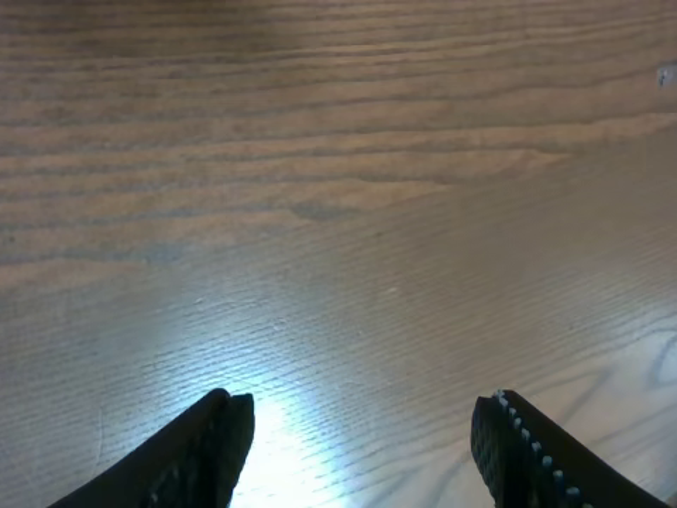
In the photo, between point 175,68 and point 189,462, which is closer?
point 189,462

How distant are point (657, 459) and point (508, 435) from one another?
447 mm

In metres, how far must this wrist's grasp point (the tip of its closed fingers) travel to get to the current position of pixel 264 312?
0.170

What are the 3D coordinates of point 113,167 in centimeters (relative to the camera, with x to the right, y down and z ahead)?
(-10.7, -4.1, 22.5)

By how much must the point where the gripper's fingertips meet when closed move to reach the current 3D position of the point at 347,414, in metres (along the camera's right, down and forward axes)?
(0.001, 0.066, 0.191)

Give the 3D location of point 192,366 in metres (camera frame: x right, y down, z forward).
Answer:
(-0.078, 0.060, 0.250)

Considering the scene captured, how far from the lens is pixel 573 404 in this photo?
35.6 cm

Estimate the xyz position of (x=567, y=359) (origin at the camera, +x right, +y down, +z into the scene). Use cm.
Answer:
(17.9, 8.2, 34.7)

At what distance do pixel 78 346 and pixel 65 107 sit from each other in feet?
0.370

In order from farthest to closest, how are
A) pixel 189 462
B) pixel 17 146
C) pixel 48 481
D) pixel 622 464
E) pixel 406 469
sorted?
pixel 622 464, pixel 406 469, pixel 48 481, pixel 17 146, pixel 189 462

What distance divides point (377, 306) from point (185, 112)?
15.2 cm

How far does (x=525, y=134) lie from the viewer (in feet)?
1.001

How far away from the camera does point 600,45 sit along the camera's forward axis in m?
0.318

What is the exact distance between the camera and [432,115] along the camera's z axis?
279 millimetres

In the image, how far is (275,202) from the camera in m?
0.253

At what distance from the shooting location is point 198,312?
247 millimetres

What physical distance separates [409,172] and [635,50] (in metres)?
0.214

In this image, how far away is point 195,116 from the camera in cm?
23.4

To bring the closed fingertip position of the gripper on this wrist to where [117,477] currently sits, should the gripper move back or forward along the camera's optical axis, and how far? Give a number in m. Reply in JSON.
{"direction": "back", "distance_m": 0.032}

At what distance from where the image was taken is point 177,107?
0.756 feet

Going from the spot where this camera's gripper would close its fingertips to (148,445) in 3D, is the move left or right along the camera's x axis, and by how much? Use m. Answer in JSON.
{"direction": "left", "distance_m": 0.034}

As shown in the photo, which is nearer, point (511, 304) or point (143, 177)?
point (143, 177)

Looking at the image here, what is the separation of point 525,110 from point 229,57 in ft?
0.636

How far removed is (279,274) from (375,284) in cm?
6.0

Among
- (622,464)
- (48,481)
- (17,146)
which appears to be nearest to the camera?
(17,146)

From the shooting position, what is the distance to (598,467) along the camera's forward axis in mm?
62

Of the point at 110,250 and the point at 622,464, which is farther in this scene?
the point at 622,464
